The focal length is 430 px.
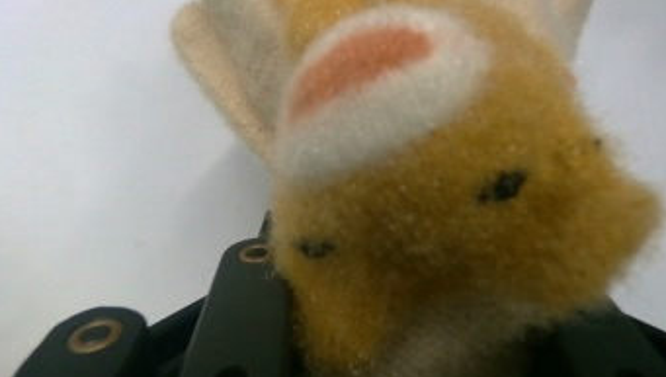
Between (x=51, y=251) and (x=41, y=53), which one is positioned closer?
(x=51, y=251)

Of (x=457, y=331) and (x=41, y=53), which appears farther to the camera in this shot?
(x=41, y=53)

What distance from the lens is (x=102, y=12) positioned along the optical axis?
0.208 metres

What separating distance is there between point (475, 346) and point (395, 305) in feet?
0.046

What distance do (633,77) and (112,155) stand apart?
0.234m

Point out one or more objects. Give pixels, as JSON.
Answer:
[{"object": "glove", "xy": [442, 211]}]

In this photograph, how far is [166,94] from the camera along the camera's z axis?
0.193 m

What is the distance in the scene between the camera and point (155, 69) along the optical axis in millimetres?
198

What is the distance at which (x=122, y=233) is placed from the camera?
6.89 inches

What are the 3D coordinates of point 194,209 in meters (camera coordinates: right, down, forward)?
(-0.057, 0.009, 0.177)

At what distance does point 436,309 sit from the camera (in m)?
0.062

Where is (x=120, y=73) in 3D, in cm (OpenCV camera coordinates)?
(-9.7, -5.2, 19.7)

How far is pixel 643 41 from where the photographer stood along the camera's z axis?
0.192m

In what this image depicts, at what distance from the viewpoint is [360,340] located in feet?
0.210

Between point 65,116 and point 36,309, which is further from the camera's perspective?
point 65,116

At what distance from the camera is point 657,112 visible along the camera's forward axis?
0.182 metres

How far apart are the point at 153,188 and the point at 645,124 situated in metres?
0.214
